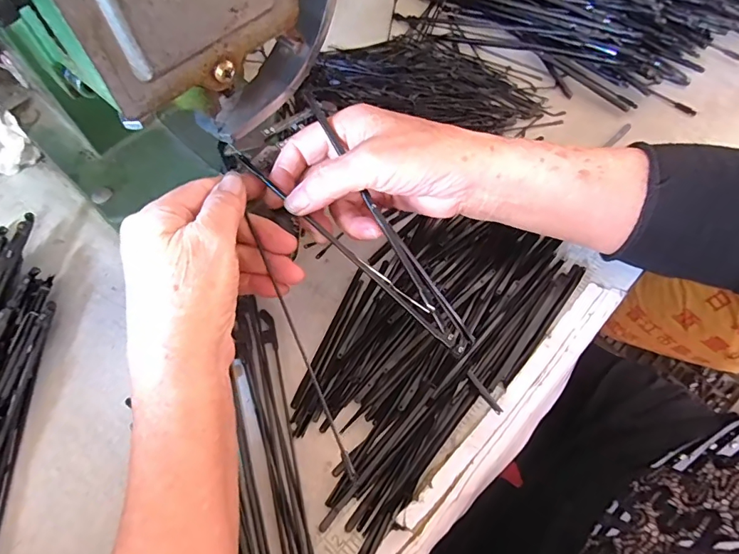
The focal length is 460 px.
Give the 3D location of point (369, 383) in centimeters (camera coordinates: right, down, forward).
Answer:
(0.0, 6.4, 27.2)

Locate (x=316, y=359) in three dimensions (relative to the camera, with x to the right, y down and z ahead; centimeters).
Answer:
(-3.3, 5.1, 28.5)

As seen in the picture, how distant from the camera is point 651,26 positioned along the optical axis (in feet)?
1.254

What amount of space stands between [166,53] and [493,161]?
16.3cm

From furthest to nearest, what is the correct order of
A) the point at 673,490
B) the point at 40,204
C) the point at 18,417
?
the point at 40,204
the point at 18,417
the point at 673,490

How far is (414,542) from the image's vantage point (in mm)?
236

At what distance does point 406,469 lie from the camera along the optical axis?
0.831 feet

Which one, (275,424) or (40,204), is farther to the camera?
(40,204)

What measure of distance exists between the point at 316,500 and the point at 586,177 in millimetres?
235

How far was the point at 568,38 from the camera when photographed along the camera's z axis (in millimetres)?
390

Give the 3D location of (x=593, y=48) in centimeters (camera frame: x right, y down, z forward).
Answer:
(18.9, -19.3, 38.5)

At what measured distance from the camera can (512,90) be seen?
15.14 inches

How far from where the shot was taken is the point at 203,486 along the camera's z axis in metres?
0.183

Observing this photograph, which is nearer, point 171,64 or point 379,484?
point 171,64

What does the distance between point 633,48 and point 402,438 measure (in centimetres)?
36.7

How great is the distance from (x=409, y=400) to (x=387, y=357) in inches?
1.13

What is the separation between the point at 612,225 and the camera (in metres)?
0.275

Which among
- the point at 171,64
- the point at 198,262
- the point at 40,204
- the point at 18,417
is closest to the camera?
the point at 171,64

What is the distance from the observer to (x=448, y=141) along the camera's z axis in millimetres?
241

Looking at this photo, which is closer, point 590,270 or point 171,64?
point 171,64

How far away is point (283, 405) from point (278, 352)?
0.033m

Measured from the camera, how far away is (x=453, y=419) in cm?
26.7

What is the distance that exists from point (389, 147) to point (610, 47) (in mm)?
269
